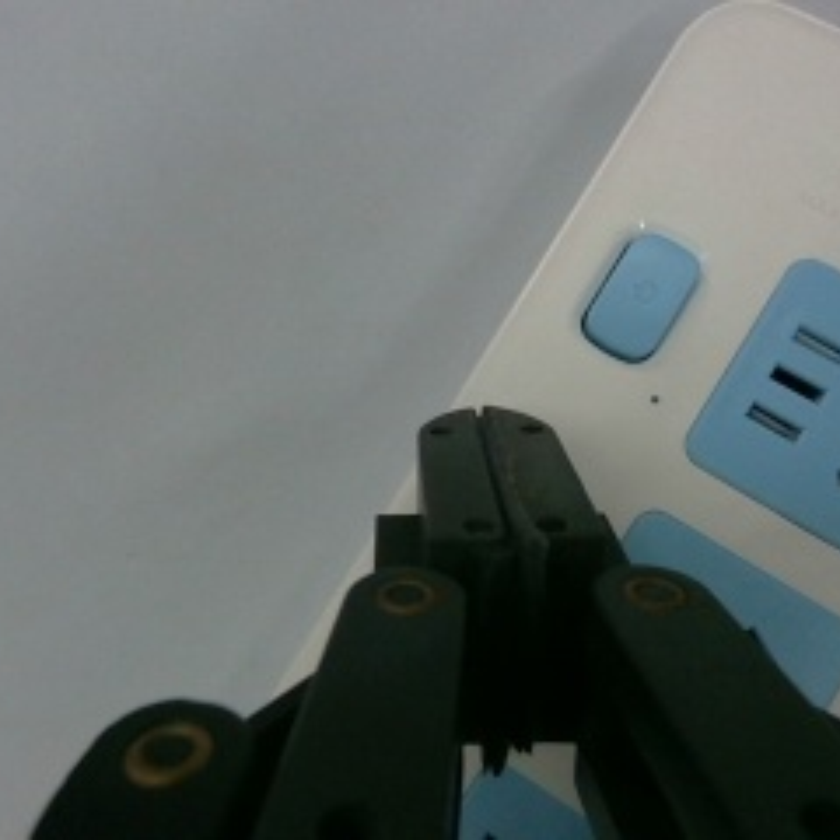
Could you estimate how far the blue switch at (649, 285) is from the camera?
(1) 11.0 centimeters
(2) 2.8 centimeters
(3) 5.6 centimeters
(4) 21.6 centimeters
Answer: 1
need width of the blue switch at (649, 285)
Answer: 1.2 centimeters
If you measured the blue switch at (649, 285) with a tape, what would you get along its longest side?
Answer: 1.8 centimeters
